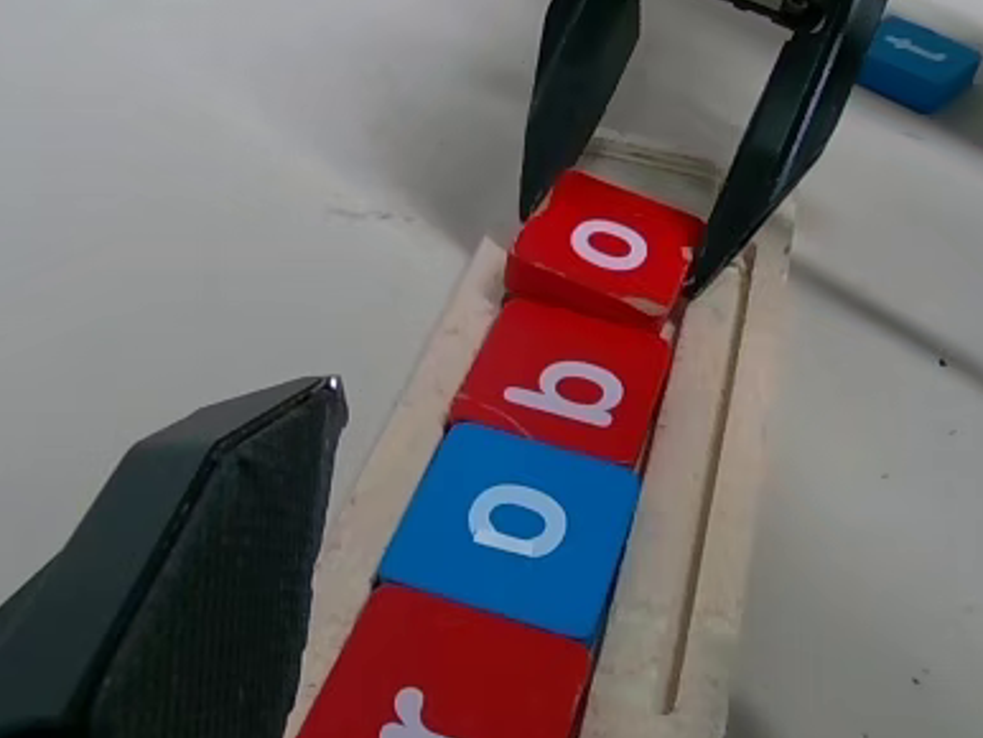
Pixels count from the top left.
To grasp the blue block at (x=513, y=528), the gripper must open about 3.2 cm.
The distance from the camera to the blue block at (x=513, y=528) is 14.7 cm.
